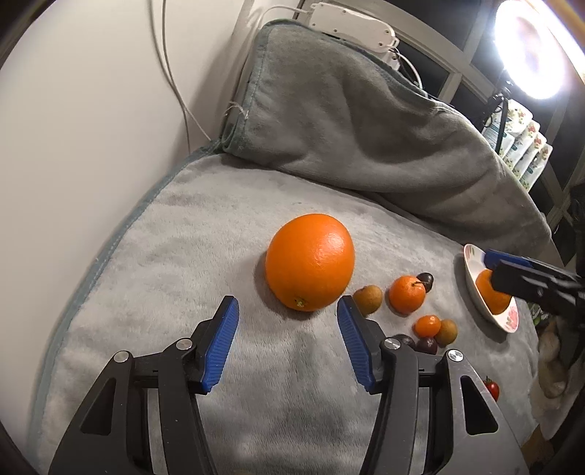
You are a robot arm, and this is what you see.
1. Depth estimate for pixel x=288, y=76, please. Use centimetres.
21.8 centimetres
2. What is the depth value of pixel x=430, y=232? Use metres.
0.329 metres
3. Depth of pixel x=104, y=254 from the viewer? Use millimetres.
132 millimetres
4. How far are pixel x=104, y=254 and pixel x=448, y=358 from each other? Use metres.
0.219 metres
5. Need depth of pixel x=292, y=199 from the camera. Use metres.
0.253 metres
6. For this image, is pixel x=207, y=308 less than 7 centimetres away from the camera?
no
